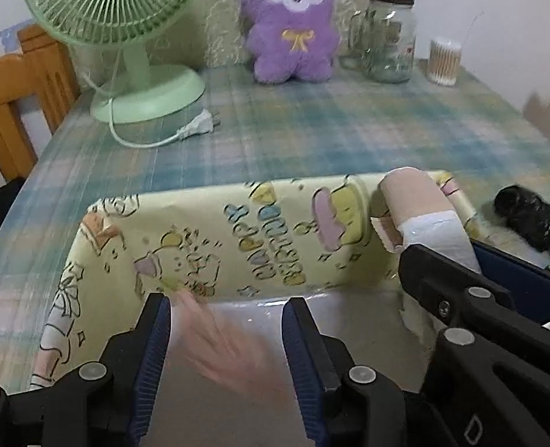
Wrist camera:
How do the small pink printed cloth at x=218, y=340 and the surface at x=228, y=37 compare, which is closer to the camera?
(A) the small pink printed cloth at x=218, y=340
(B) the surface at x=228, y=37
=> A
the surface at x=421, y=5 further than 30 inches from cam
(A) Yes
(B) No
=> B
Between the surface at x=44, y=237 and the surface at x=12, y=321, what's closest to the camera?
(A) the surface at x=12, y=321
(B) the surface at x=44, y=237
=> A
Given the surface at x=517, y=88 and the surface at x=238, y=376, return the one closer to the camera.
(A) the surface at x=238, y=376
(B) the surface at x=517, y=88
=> A
